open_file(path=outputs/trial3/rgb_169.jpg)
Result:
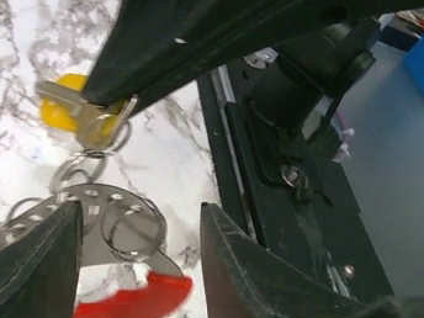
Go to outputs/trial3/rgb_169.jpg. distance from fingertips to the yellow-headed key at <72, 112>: 47 millimetres
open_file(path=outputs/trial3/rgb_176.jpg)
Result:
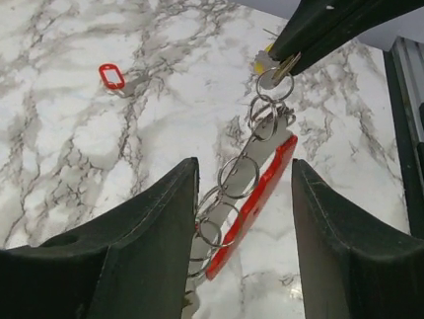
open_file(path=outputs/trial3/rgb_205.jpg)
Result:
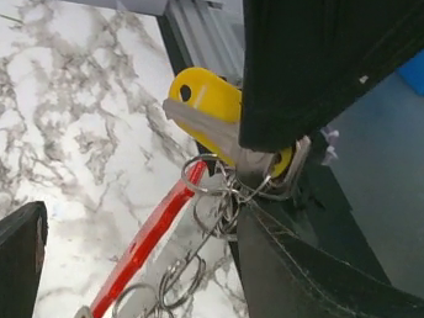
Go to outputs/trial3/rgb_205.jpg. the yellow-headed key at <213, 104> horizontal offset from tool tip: Right by 23 millimetres
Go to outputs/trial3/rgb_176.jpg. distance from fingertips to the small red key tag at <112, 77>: 356 millimetres
